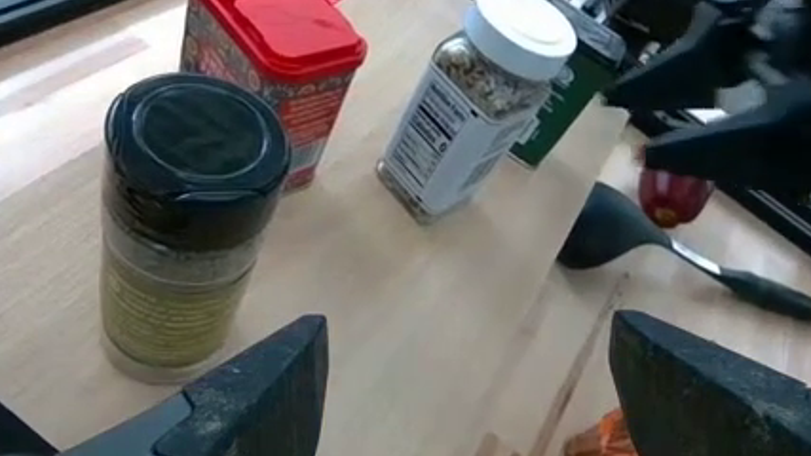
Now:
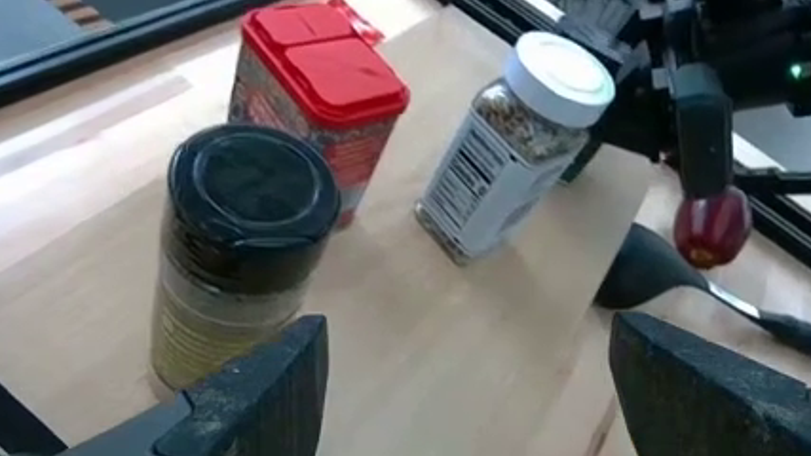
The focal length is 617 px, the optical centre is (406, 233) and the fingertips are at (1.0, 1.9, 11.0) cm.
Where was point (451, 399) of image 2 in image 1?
[414, 359]
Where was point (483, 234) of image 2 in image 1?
[445, 192]
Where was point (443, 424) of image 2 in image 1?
[407, 384]
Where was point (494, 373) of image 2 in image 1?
[458, 332]
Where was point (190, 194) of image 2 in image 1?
[129, 146]
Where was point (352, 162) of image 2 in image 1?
[308, 118]
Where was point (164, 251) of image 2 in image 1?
[106, 209]
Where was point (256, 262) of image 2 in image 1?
[203, 218]
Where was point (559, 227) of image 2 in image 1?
[522, 184]
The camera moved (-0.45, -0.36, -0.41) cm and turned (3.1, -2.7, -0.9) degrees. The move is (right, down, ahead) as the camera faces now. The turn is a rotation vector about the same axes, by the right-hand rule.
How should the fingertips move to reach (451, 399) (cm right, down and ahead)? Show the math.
Same point in image 1: (414, 359)
Lens distortion: small
Without the rotation = (414, 359) rotated by (-3.1, 2.7, 0.9) degrees = (441, 395)
Shift in x = 441 − 451 = -10 px
Pixels from centre = 441 − 406 = 35 px
Depth = (focal length × move right − pixels from centre × move ahead) ÷ shift = (617 × (-0.45) − 35 × (-0.41)) ÷ (-10) = (-277.65 − (-14.35)) ÷ (-10) = -263.3 ÷ (-10) = 26.3 cm
Right of the camera = (x − centre x) × depth ÷ focal length = (451 − 406) × 26.3 ÷ 617 = 1.9 cm
Down from the camera = (y − centre y) × depth ÷ focal length = (399 − 233) × 26.3 ÷ 617 = 7.1 cm
From the fingertips = (right, down, depth) − fingertips = (1.9, 7.1, 26.3) − (1.0, 1.9, 11.0) = (0.9, 5.2, 15.3) cm
If I closed now, would that point be between the fingertips? no
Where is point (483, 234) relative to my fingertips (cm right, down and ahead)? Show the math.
Same point in image 1: (445, 192)
Lens distortion: small
Without the rotation = (445, 192) rotated by (-3.1, 2.7, 0.9) degrees = (475, 226)
Shift in x = 475 − 483 = -8 px, too small to triangulate
Depth by eye ≈ 29.1 cm
Right of the camera = (x − centre x) × depth ÷ focal length = (483 − 406) × 29.1 ÷ 617 = 3.6 cm
Down from the camera = (y − centre y) × depth ÷ focal length = (234 − 233) × 29.1 ÷ 617 = 0.0 cm
From the fingertips = (right, down, depth) − fingertips = (3.6, 0.0, 29.1) − (1.0, 1.9, 11.0) = (2.6, -1.9, 18.1) cm
If I closed now, would that point be between the fingertips? no
